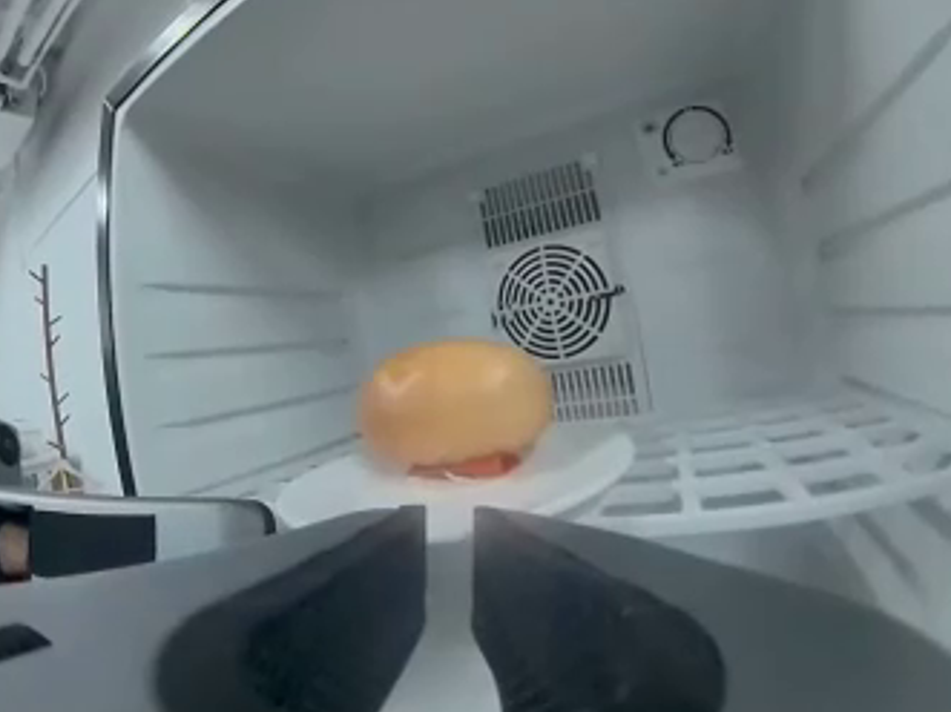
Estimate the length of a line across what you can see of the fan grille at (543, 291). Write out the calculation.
Physical size ≈ 8.4 cm
Edges: (513, 261), (594, 343)
Apparent size = √((594 − 513)² + (343 − 261)²) = 115 px
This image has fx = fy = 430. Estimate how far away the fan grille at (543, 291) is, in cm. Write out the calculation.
Depth = focal length × physical size / apparent size = 430 × 8.4 / 115 = 31.4 cm
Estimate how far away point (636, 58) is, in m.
0.237
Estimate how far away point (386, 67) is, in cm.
22.8
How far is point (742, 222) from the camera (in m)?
0.255
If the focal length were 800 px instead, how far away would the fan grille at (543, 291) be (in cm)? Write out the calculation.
Depth = focal length × physical size / apparent size = 800 × 8.4 / 115 = 58.4 cm
